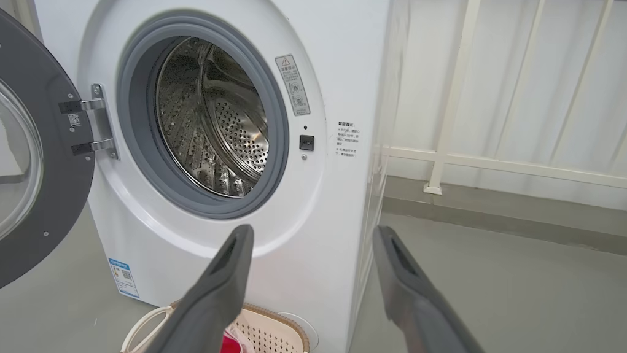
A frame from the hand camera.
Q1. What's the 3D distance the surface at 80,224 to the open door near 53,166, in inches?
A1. Approximately 28.6 in.

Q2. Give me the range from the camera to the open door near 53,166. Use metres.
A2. Approximately 0.473 m.

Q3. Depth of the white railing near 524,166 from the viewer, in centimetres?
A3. Approximately 109.7 cm.

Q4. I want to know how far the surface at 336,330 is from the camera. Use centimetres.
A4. Approximately 53.0 cm.

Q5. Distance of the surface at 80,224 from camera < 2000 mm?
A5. Yes.

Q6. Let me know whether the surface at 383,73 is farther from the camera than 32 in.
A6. No.

